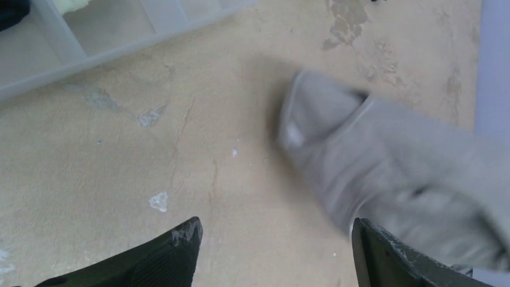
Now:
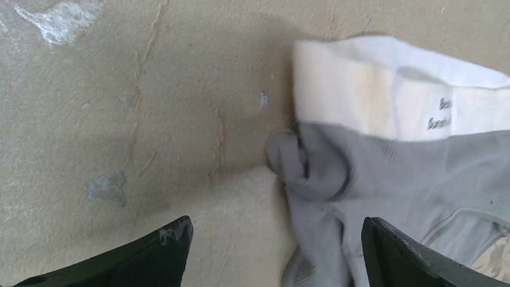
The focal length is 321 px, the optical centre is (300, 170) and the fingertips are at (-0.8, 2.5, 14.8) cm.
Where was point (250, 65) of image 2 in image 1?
[230, 134]
